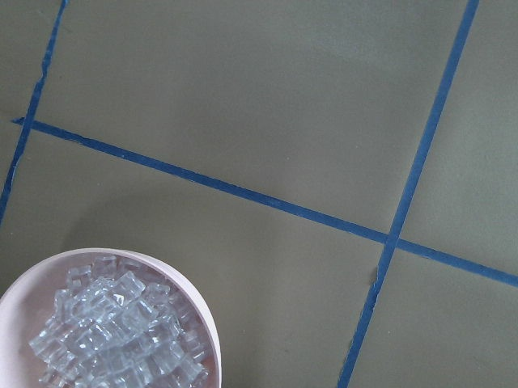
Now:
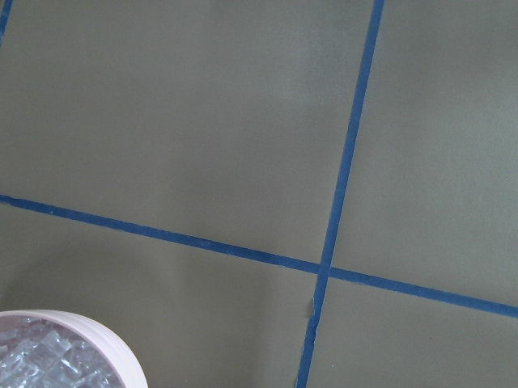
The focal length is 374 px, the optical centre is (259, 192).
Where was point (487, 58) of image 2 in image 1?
out of view
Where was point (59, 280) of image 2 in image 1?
[126, 224]
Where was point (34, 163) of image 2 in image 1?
[107, 104]
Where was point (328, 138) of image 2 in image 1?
[412, 109]
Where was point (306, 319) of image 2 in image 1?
[368, 286]
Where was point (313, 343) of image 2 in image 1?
[372, 309]
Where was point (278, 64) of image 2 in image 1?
[369, 26]
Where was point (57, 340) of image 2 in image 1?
[133, 280]
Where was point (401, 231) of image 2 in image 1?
[474, 211]
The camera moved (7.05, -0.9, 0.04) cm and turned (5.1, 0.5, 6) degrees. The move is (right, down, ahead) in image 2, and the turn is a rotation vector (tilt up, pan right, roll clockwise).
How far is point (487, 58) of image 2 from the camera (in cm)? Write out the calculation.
In image 1: out of view, so can't triangulate
Estimated depth: about 36.8 cm
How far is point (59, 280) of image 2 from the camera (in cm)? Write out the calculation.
In image 1: (126, 224)
Lens distortion: small
Without the rotation = (126, 224) rotated by (-5.1, -0.5, -6) degrees = (126, 272)
Shift in x = 126 - 59 = 67 px
Pixels from centre = 126 - 259 = -133 px
Depth = (focal length * move right - pixels from centre * move ahead) / shift = (374 * 7.05 - (-133) * 0.04) / 67 = (2636.7 - (-5.32)) / 67 = 2642.02 / 67 = 39.4 cm
